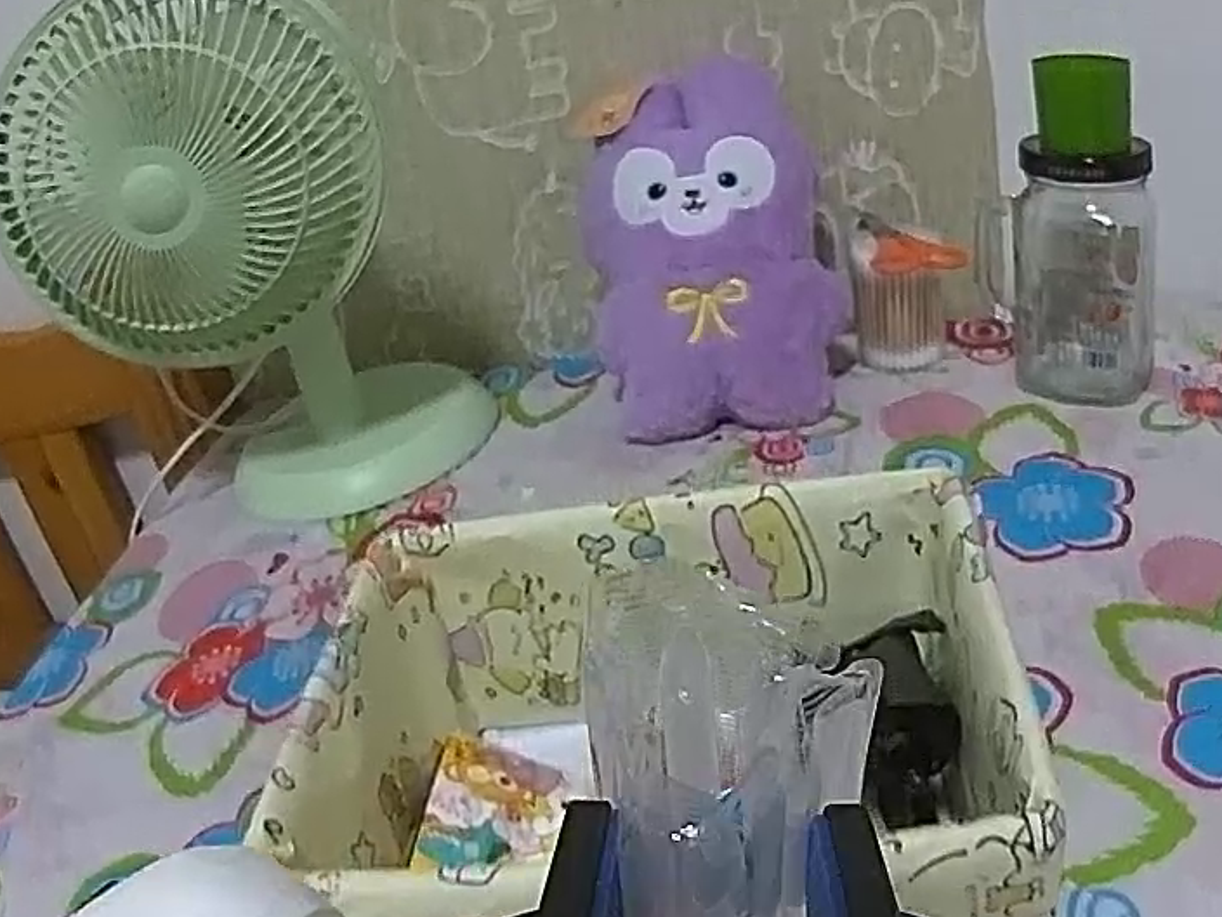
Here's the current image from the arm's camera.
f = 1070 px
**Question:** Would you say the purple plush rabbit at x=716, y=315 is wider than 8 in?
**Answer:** No.

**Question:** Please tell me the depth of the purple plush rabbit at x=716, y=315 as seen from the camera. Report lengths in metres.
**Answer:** 0.553 m.

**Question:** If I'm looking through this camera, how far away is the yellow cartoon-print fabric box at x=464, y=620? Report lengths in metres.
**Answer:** 0.363 m.

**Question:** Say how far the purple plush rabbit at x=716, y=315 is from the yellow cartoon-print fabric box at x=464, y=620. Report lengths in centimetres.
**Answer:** 25.8 cm.

